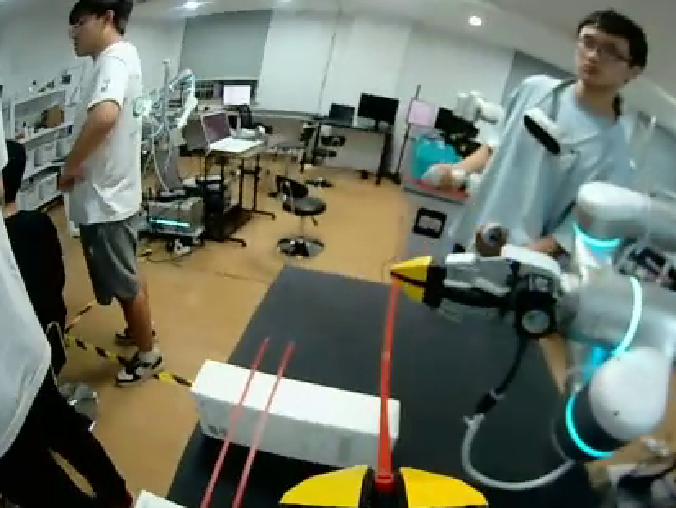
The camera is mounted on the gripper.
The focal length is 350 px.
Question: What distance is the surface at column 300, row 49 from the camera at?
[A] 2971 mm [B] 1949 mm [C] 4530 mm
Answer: [C]

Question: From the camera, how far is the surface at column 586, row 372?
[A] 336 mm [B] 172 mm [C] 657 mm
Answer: [A]

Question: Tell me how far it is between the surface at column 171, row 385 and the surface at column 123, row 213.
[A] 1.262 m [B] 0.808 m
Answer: [B]

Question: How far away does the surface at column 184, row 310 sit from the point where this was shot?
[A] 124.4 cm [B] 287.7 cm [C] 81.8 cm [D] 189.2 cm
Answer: [D]

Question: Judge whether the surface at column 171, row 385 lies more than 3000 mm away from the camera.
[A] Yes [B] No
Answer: [B]

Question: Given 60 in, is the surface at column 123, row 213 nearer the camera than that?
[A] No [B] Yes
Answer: [B]

